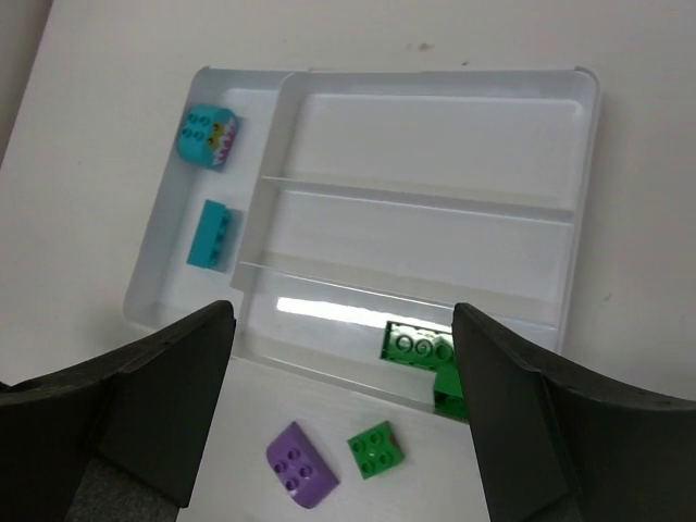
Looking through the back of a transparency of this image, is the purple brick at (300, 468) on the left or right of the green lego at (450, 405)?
right

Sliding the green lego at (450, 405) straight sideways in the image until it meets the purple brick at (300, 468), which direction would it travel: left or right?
left

